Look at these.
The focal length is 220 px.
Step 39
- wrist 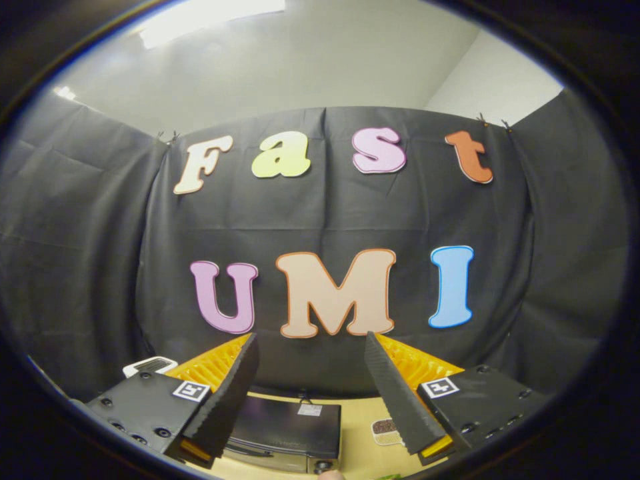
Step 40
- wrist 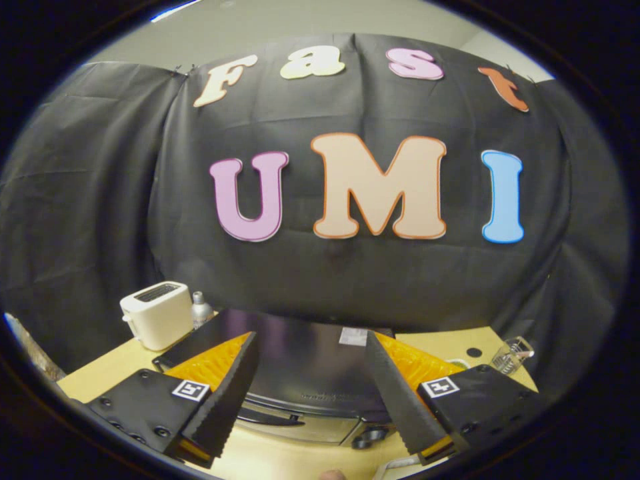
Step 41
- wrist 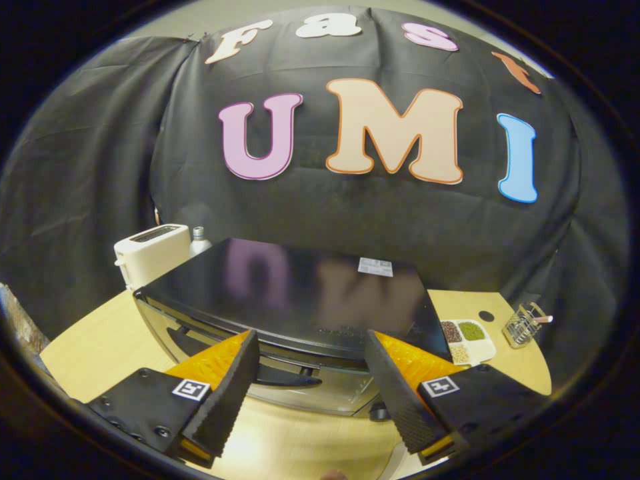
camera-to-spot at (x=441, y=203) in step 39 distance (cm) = 64.4
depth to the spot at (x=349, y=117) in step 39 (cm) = 74.5
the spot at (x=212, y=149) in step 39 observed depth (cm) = 80.8
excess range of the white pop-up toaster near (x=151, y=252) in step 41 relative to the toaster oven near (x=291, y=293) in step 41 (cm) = 17.9
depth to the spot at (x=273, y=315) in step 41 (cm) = 17.7
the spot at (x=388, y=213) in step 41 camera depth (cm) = 55.0
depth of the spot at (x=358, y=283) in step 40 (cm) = 59.7
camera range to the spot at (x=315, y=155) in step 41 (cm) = 54.0
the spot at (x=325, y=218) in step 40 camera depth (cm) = 58.1
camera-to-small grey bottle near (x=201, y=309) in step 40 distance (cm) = 42.3
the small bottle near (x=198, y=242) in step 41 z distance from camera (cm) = 41.5
